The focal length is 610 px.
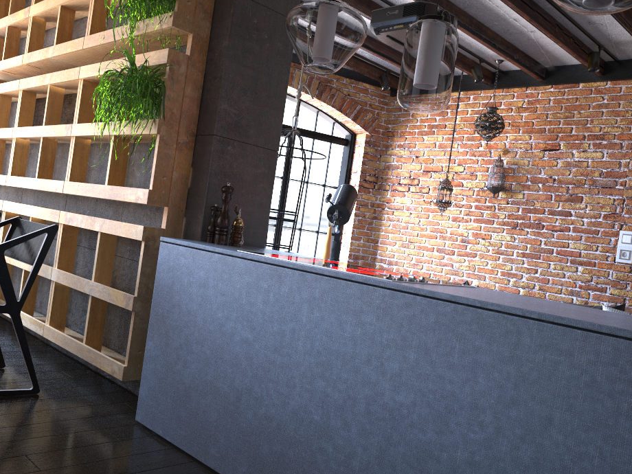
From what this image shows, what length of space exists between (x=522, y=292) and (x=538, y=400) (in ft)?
13.9

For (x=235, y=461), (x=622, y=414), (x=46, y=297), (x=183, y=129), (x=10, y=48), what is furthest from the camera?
(x=10, y=48)

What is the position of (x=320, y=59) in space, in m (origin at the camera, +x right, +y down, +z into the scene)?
(0.02, -0.76, 2.60)

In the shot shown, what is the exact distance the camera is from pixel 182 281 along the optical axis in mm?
2549

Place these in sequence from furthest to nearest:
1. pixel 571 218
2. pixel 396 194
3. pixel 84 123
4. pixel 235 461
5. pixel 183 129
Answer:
1. pixel 396 194
2. pixel 571 218
3. pixel 84 123
4. pixel 183 129
5. pixel 235 461

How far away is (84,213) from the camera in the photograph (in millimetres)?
3715

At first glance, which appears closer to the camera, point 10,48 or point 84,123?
point 84,123

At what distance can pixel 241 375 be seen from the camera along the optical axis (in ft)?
7.31

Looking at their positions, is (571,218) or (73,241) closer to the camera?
(73,241)

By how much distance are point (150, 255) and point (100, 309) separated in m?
0.56

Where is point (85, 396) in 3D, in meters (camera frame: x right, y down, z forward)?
(-1.13, 0.78, 2.97)

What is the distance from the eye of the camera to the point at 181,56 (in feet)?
9.35

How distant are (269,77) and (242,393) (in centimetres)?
159

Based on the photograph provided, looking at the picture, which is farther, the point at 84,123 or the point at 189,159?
the point at 84,123

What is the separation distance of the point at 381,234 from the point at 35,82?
3.87 meters

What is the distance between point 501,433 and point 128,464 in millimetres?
1425

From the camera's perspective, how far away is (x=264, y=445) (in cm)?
211

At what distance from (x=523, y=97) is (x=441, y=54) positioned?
3.86 meters

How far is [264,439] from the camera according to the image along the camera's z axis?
211 cm

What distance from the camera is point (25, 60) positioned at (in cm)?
406

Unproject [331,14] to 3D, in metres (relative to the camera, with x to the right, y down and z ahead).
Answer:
(0.06, -0.91, 2.50)

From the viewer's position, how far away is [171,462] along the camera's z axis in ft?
7.66

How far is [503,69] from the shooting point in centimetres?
575
